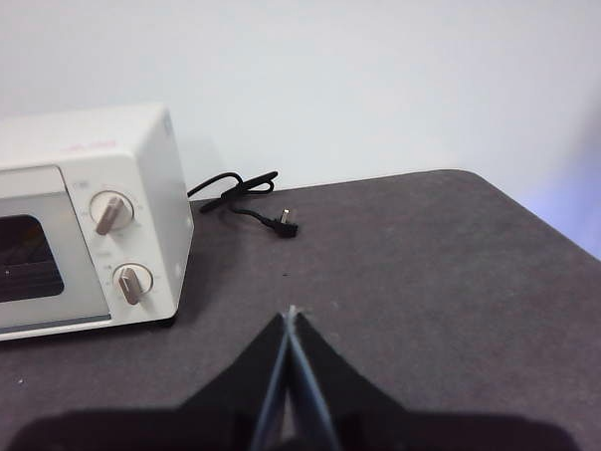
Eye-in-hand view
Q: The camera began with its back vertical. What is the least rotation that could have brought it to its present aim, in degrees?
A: About 27°.
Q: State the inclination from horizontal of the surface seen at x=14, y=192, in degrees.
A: About 88°.
